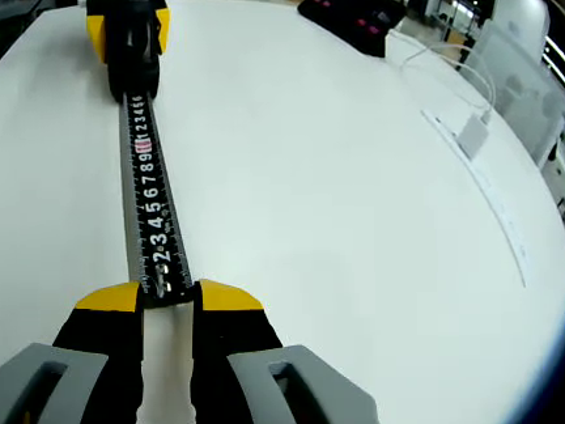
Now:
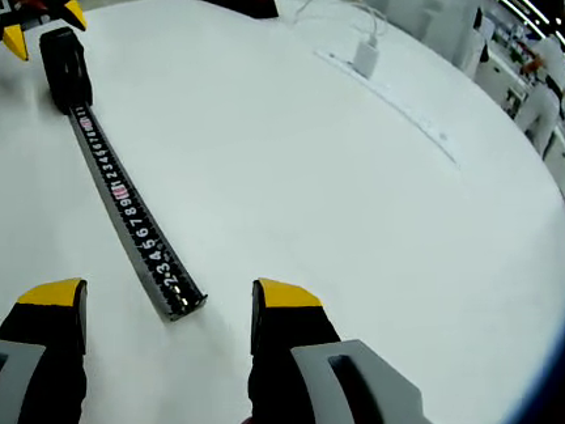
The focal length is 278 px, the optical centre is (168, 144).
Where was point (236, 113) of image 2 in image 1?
[334, 164]
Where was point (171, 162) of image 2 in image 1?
[239, 213]
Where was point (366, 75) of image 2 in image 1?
[469, 155]
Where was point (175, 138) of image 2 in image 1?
[253, 178]
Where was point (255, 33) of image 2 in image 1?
[358, 68]
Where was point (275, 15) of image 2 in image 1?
[381, 55]
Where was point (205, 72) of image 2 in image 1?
[305, 100]
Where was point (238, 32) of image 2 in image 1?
[344, 62]
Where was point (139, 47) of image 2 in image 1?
[230, 48]
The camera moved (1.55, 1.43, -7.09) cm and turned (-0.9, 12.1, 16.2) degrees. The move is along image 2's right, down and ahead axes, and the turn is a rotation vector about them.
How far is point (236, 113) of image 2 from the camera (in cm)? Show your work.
Same point in image 1: (334, 164)
Lens distortion: too large to triangulate
Estimated depth ≈ 27.8 cm
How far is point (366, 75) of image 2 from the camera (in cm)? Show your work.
Same point in image 1: (469, 155)
Lens distortion: too large to triangulate
Estimated depth ≈ 33.8 cm
